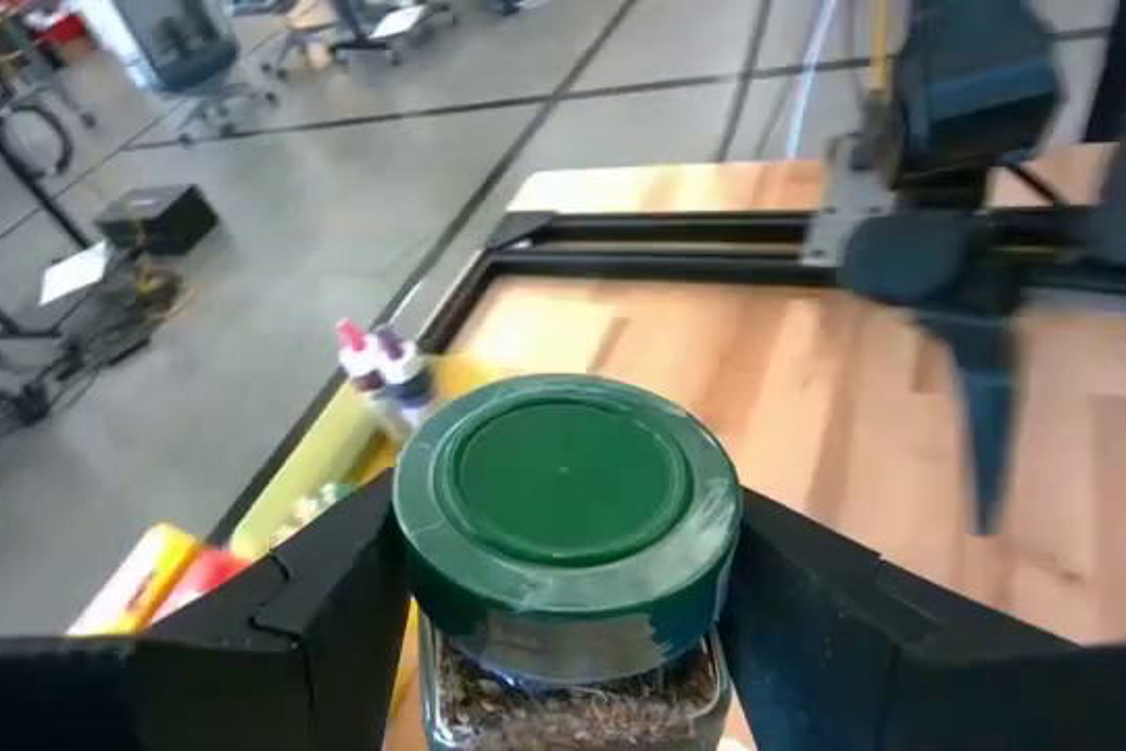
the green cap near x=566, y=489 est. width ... 4 centimeters
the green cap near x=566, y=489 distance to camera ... 9 centimeters
